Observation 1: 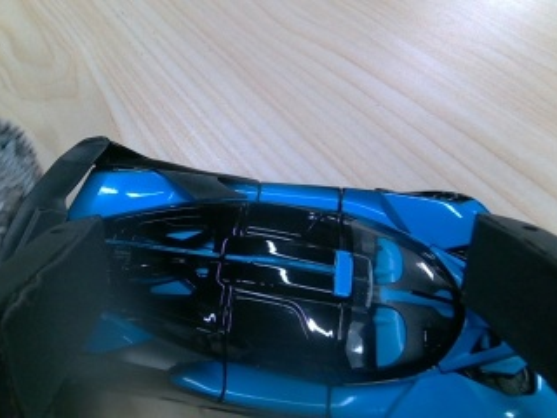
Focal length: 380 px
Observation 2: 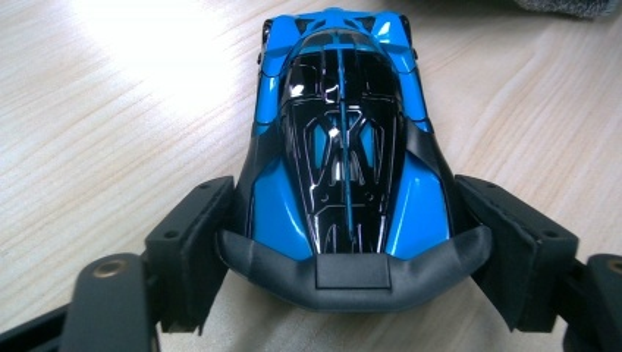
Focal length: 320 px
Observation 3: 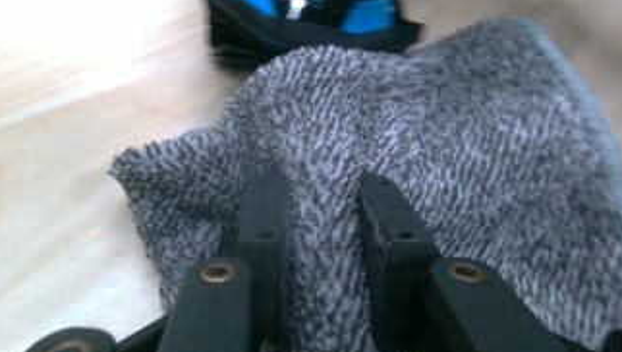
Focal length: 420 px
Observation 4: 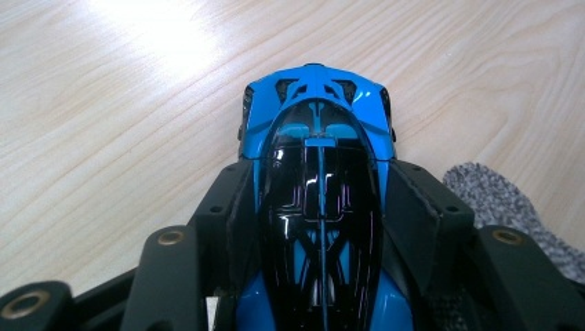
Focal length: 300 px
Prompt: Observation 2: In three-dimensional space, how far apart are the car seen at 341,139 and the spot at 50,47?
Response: Between the car seen at 341,139 and the spot at 50,47, the distance is 8 inches.

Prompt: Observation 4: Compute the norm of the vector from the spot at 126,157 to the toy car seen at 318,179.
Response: In the real scene, the spot at 126,157 and the toy car seen at 318,179 are separated by 4 inches, point to point.

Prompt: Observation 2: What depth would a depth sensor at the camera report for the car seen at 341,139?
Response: The car seen at 341,139 appears at a camera distance of 4 inches.

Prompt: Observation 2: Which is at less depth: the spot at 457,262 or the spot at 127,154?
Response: Between the spot at 457,262 and the spot at 127,154, the lens is nearest to the spot at 457,262.

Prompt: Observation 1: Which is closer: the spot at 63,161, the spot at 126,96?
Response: The spot at 63,161 and the spot at 126,96 differ in depth, and the closer of them is the spot at 63,161.

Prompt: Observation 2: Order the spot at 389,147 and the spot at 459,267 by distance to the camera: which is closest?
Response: Looking at the spot at 389,147 and the spot at 459,267, what sits nearer the lens is the spot at 459,267.

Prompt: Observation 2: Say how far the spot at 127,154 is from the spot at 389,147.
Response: As the crow flies, the spot at 127,154 to the spot at 389,147 is 4 inches.

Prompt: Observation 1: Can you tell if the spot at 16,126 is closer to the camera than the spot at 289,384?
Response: No

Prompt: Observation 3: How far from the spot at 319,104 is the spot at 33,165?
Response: The actual distance between the spot at 33,165 and the spot at 319,104 is close to 3 inches.

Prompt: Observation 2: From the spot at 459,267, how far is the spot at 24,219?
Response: Going straight from the spot at 459,267 to the spot at 24,219 covers 6 inches.

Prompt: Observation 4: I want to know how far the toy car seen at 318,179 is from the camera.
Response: Measured from the camera, the toy car seen at 318,179 is 3 inches away.

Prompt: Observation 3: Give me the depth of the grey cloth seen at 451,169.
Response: Judging by eye, the grey cloth seen at 451,169 is 4 inches from the camera.

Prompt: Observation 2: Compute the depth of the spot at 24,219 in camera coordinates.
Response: The depth of the spot at 24,219 is 5 inches.

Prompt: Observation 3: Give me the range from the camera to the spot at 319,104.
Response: Looking through the camera, the spot at 319,104 is about 4 inches away.

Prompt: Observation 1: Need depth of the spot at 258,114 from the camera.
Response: The camera sees the spot at 258,114 at a depth of 6 inches.

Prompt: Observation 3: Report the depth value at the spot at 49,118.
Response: From the lens, the spot at 49,118 is about 5 inches away.

